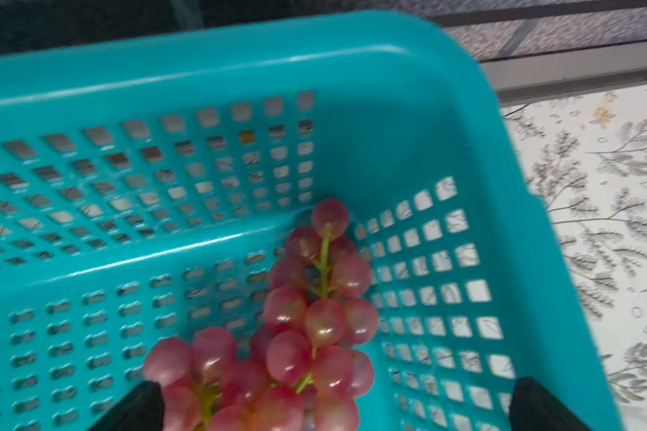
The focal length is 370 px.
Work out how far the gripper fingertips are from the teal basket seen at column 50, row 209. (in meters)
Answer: 0.137 meters
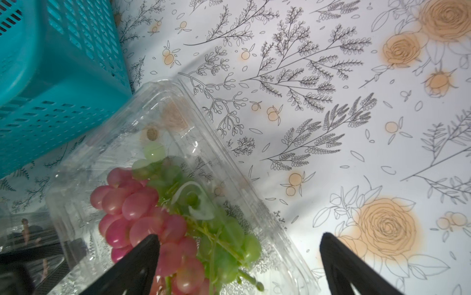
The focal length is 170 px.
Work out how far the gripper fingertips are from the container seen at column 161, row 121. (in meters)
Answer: 0.155 meters
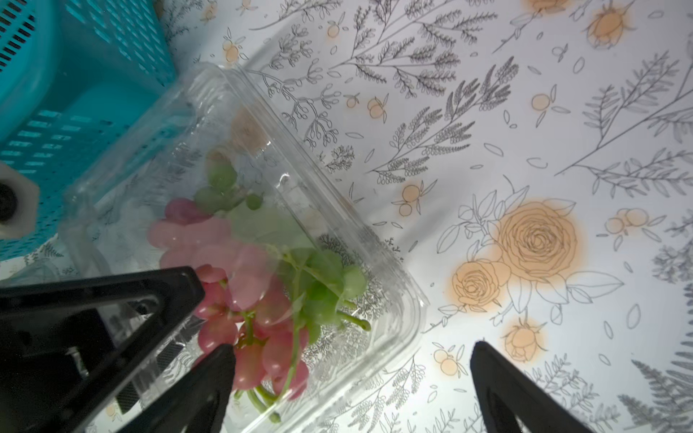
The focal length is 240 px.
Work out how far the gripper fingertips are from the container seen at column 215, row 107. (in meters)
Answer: 0.220 meters
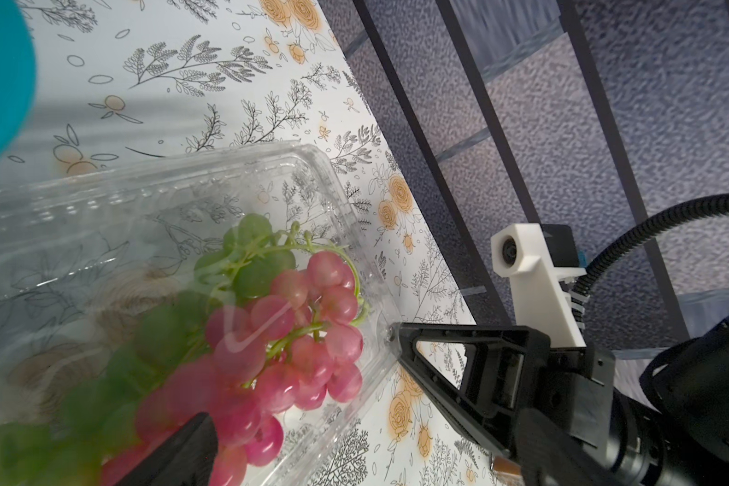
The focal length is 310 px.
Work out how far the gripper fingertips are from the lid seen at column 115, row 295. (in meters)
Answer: 0.129 meters
